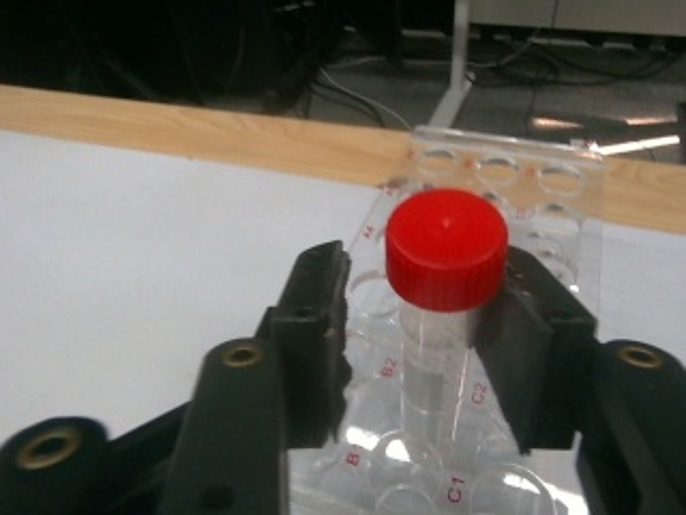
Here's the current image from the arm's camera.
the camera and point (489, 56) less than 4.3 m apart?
Yes.
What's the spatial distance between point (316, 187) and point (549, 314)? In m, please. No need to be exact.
0.24 m.
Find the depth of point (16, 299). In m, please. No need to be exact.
0.26 m.
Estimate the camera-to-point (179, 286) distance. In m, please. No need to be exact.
0.25 m.
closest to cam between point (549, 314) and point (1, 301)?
Point (549, 314).
